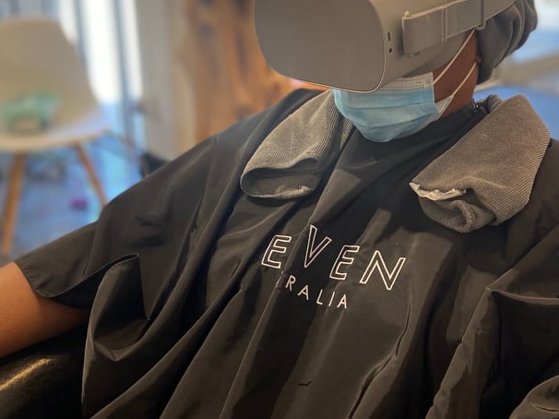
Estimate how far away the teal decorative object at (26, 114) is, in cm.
293.2
